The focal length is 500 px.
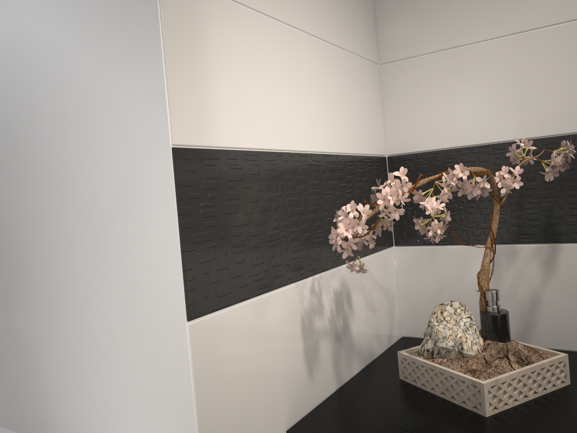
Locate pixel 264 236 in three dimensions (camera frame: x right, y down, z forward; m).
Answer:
(-0.05, 0.07, 0.97)

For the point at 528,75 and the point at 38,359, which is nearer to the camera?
the point at 38,359

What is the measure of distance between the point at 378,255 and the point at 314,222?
371mm

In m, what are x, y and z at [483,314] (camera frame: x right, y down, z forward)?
(0.44, 0.26, 1.14)

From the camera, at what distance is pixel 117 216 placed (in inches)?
34.0

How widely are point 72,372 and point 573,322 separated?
1196 mm

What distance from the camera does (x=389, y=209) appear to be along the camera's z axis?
103 cm

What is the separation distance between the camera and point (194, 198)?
0.82 metres

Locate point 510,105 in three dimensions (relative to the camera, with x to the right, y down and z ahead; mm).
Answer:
(596, -254, 1339)

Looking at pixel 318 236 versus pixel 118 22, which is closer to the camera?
pixel 118 22

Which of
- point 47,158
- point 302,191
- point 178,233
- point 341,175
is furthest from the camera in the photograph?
point 341,175

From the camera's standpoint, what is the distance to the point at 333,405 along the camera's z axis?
42.9 inches

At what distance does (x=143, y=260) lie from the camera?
834 millimetres

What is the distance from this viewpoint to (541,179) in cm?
131

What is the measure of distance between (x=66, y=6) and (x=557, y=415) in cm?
120

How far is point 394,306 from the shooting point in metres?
1.51

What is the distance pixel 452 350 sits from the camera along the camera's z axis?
1133mm

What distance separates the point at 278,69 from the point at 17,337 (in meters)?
0.80

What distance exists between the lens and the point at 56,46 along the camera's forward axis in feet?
3.06

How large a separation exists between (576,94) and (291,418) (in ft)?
3.41

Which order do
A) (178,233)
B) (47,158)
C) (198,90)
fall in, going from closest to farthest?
(178,233) < (198,90) < (47,158)

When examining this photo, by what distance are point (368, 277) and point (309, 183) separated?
0.38m

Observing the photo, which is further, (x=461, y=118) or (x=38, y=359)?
(x=461, y=118)
